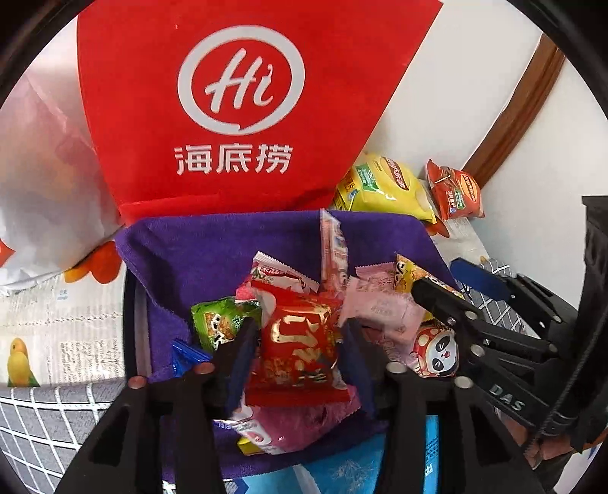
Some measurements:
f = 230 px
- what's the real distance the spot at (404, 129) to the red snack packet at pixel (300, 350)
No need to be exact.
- approx. 40 cm
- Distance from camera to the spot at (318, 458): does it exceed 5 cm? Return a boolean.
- true
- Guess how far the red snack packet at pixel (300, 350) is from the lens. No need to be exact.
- approx. 11 cm
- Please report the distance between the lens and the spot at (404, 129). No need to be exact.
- approx. 33 cm
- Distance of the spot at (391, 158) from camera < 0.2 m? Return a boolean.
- false
